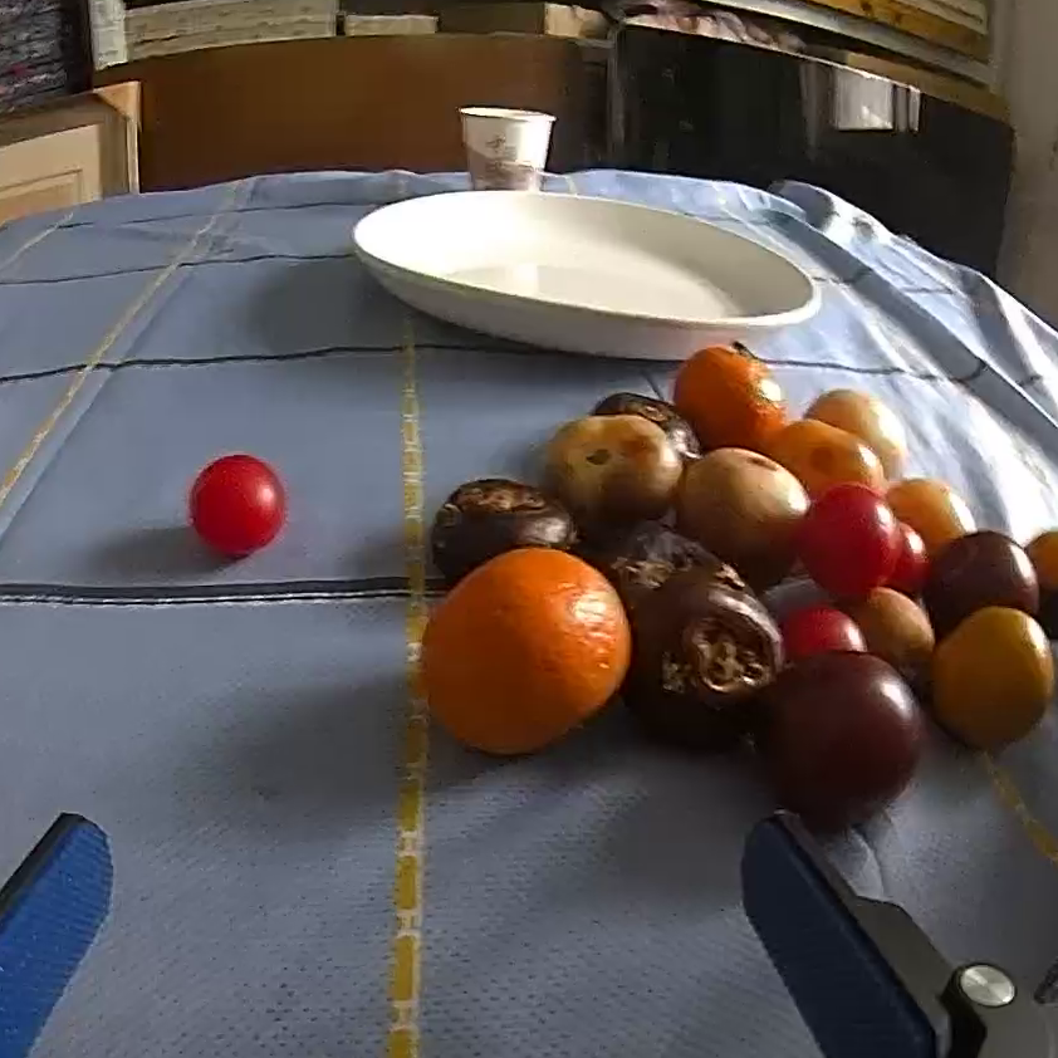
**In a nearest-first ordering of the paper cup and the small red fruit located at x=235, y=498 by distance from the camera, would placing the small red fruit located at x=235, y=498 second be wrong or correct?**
wrong

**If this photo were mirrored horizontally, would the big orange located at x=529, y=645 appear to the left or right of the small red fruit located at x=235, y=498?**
left

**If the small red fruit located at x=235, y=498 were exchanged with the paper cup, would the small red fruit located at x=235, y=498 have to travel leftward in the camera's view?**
no

